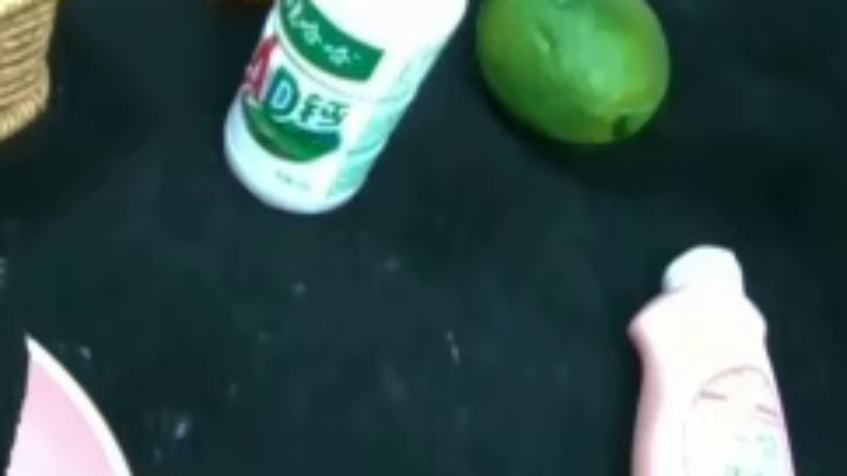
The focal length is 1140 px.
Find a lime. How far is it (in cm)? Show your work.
Location: (568, 22)
Edges: (477, 47), (666, 47)
Apparent size = 666 − 477 = 189 px
Physical size ≈ 6.9 cm
Distance from the camera = focal length × physical size ÷ apparent size = 1140 × 6.9 ÷ 189 = 41.6 cm
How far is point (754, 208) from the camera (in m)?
0.466
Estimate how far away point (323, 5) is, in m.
0.314
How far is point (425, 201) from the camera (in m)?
0.406
